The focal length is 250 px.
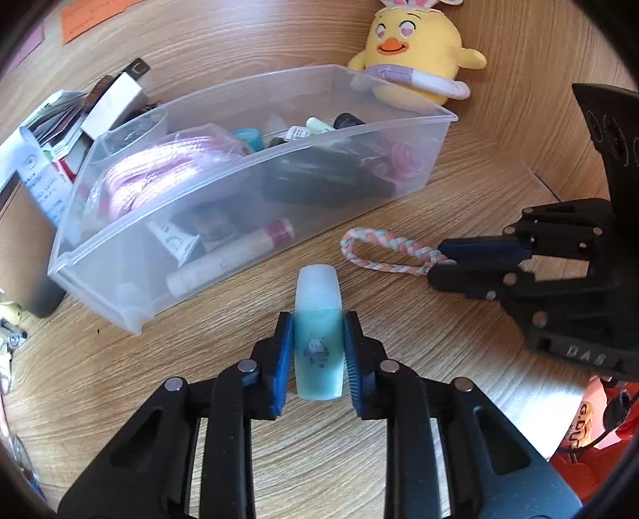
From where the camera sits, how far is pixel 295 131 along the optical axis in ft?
0.608

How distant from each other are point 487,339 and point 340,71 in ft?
0.904

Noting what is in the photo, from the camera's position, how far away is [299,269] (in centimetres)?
15.0

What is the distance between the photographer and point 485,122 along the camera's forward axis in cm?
27.4

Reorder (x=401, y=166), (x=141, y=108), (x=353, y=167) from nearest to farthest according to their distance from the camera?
1. (x=353, y=167)
2. (x=401, y=166)
3. (x=141, y=108)

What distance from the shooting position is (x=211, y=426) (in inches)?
1.93

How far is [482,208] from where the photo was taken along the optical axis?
18.7 cm

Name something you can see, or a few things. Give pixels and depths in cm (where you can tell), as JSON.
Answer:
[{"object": "small blue bottle", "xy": [318, 319], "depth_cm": 11.4}, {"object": "yellow plush chick", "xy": [415, 52]}, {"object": "clear plastic bin", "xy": [256, 184]}]

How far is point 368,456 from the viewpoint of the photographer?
0.089m

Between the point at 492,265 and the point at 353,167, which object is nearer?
the point at 492,265

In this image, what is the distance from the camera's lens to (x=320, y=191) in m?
0.130

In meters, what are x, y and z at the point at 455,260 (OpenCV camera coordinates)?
(0.082, 0.001, 0.132)

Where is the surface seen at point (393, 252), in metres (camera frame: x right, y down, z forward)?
(0.049, -0.004, 0.157)

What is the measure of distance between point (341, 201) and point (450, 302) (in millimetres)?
94

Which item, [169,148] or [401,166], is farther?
[401,166]

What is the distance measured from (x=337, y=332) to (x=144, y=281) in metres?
0.101

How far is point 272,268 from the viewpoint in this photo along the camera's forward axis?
15.0cm

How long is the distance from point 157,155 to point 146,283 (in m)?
0.065
